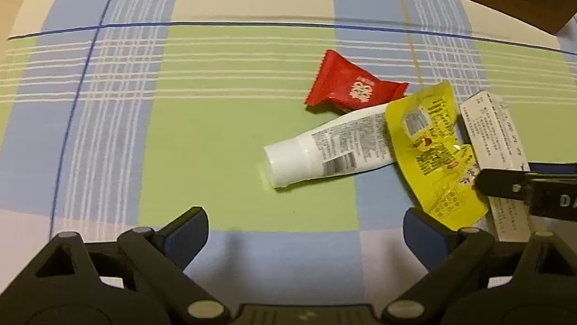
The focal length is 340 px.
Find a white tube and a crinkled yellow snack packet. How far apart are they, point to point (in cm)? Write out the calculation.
White tube: pixel (351, 143), depth ≈ 22.5 cm
Crinkled yellow snack packet: pixel (438, 168), depth ≈ 22.6 cm
Offset across the image ≈ 6.5 cm
Depth offset = 22.6 - 22.5 = 0.1 cm
Distance = √(offset across the image² + depth offset²) = √(6.5² + 0.1²) = 6.5 cm
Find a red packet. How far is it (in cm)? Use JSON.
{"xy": [341, 83], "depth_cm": 24.4}
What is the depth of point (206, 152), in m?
0.232
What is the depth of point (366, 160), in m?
0.230
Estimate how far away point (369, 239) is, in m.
0.220
